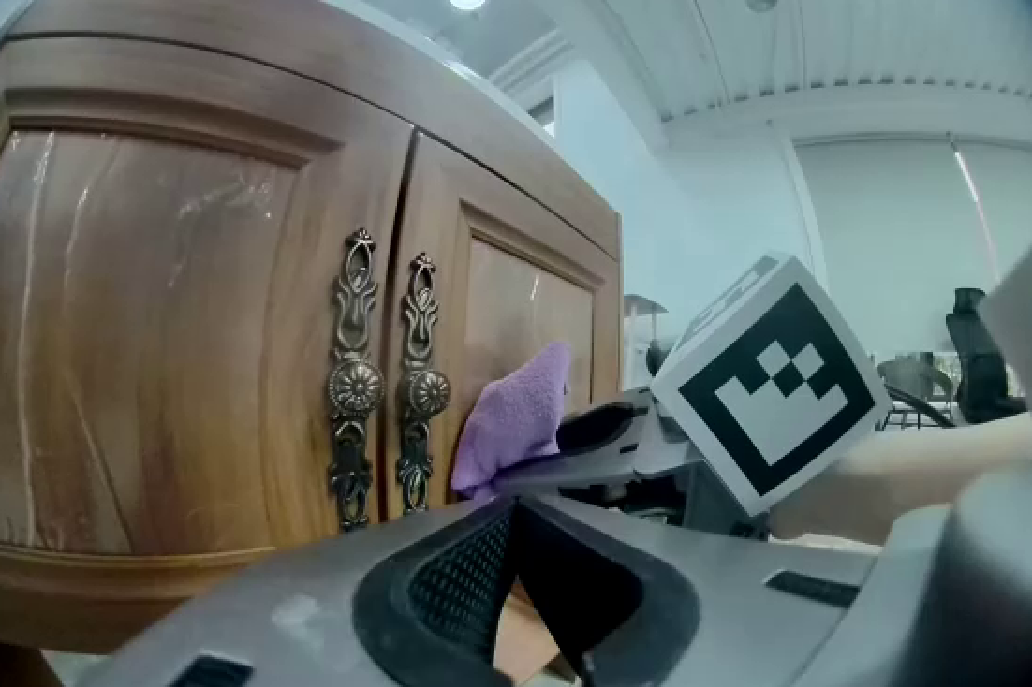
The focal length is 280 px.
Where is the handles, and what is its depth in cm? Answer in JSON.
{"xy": [351, 386], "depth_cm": 10.1}
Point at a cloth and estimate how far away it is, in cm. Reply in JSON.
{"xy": [514, 418], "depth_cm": 15.7}
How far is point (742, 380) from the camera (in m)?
0.073
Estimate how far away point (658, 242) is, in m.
2.189
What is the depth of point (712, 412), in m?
0.078
